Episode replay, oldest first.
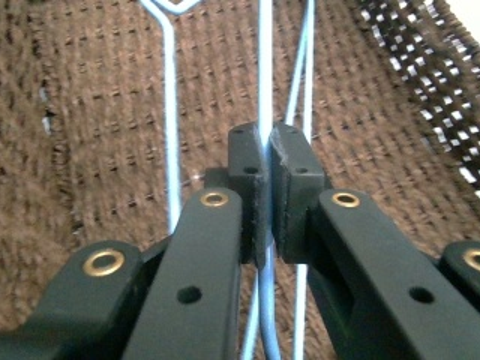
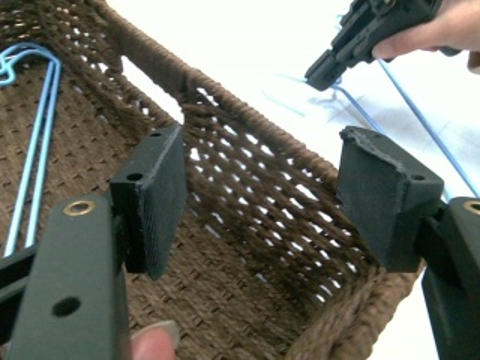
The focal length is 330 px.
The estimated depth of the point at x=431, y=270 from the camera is 3.1 inches.
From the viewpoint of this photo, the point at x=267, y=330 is 8.2 inches away.
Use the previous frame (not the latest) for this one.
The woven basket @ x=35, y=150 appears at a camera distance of 6.2 inches.
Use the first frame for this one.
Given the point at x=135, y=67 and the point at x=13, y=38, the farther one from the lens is the point at x=135, y=67.
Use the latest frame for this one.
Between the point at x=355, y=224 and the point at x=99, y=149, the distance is 9.4 inches.
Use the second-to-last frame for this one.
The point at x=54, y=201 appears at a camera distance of 6.5 inches.
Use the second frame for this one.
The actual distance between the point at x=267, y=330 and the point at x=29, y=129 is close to 10.1 inches.
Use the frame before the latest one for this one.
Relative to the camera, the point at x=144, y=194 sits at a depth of 7.6 inches.
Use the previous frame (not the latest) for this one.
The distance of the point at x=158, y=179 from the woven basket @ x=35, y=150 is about 2.6 inches.
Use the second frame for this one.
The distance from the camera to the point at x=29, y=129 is 11.1 inches.
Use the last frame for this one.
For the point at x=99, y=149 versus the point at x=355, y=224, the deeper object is the point at x=99, y=149.
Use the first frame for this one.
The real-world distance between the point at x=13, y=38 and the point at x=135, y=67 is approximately 2.9 inches.
